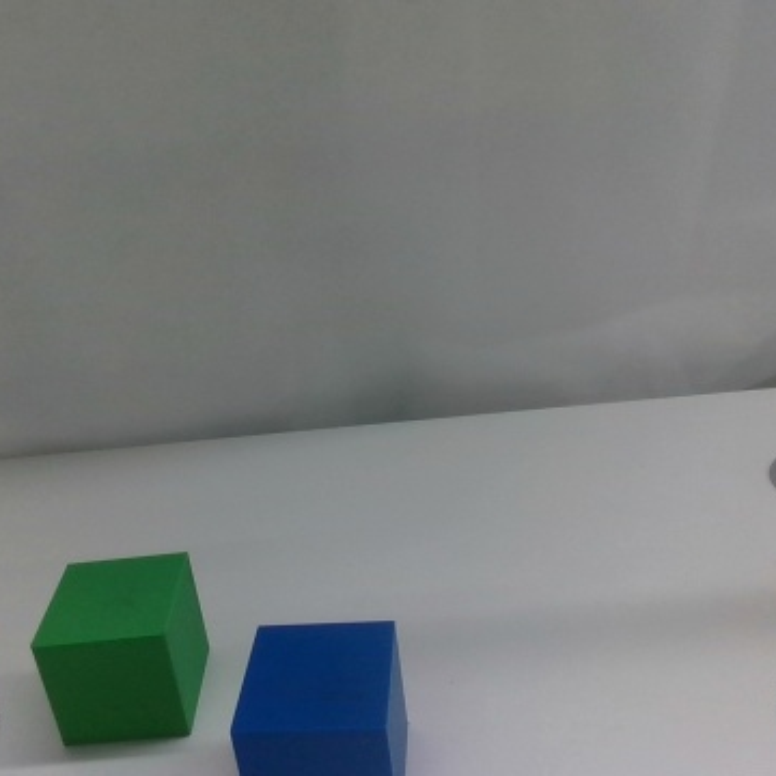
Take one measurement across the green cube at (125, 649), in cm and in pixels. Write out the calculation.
Real size ~ 6.9 cm
Edge pixels: (36, 658), (205, 642)
Size in the image = sqrt((205 - 36)**2 + (658 - 642)**2) = 170 px
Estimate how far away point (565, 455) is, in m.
0.528
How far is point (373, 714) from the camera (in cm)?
30.9
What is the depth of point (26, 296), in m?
0.561
